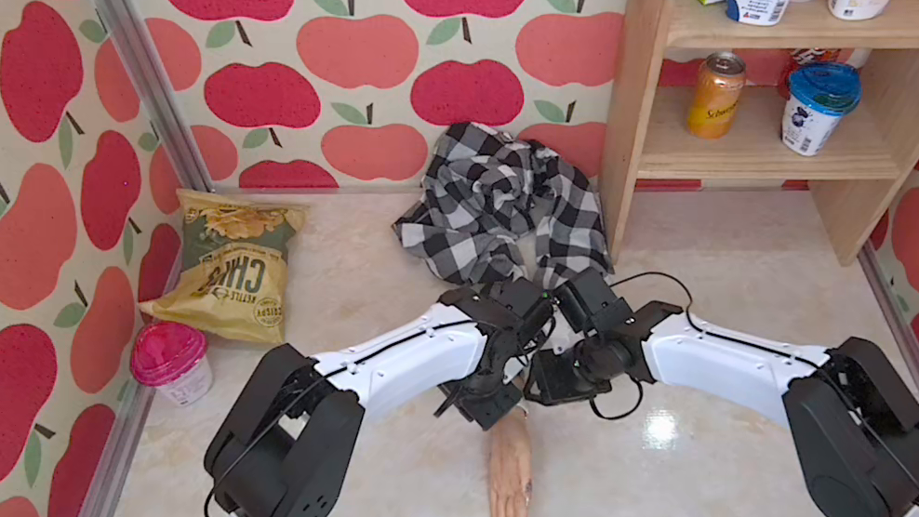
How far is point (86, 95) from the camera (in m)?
0.927
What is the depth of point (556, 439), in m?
0.930
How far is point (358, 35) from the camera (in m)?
1.036
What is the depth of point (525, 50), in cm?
106.7
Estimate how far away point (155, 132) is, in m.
1.128
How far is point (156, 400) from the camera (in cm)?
97.5
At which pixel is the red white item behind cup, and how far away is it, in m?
(856, 57), 1.065 m
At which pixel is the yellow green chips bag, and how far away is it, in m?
(233, 251), 1.041 m
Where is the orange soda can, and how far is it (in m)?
(718, 83), 0.933 m
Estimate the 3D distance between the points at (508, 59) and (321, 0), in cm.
29.4
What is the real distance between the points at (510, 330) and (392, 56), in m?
0.577
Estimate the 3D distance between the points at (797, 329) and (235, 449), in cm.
86.5
